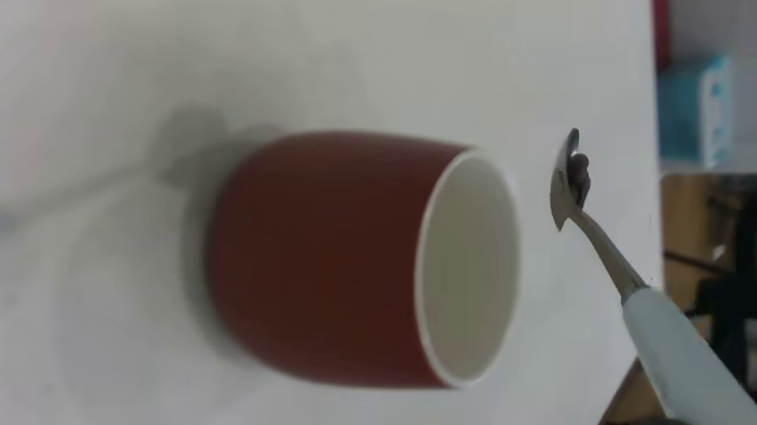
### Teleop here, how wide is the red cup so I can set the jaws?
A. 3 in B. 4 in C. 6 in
B. 4 in

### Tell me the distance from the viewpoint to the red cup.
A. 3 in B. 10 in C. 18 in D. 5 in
B. 10 in

